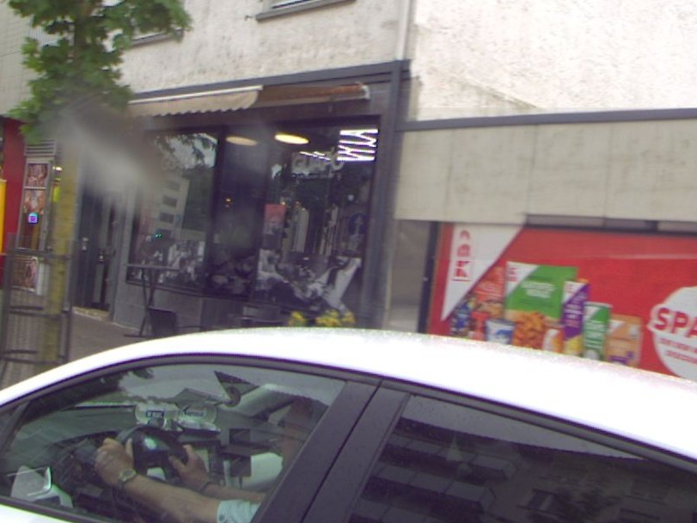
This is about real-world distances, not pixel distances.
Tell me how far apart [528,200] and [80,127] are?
176 inches

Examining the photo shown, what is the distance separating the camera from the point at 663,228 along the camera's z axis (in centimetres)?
759

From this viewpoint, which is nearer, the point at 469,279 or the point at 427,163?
the point at 469,279

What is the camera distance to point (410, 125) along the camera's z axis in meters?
10.1

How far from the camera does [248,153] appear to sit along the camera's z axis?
16.1 meters

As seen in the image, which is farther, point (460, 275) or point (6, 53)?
point (6, 53)

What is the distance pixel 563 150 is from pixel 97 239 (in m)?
9.91

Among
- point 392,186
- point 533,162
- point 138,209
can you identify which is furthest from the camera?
point 138,209

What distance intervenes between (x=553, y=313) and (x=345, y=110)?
4.01 metres

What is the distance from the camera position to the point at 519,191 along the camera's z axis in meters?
8.72

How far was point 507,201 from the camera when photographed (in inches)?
347

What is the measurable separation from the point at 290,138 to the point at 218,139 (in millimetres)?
3051

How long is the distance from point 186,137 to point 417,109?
19.9ft

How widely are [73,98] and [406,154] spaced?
183 inches

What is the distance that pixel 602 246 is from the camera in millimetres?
8001

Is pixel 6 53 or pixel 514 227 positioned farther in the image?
pixel 6 53

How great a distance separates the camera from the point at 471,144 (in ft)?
30.4

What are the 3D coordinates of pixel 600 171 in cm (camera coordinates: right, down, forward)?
(235, -80, 811)

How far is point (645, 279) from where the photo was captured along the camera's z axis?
25.1 feet

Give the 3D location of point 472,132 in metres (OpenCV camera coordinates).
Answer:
(1.31, -1.32, 9.18)

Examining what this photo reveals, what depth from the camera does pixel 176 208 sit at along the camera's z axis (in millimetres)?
13514

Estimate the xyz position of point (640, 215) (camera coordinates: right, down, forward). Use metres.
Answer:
(2.61, -0.39, 7.74)

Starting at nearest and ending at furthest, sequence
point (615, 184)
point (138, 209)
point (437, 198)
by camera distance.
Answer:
point (615, 184) → point (437, 198) → point (138, 209)
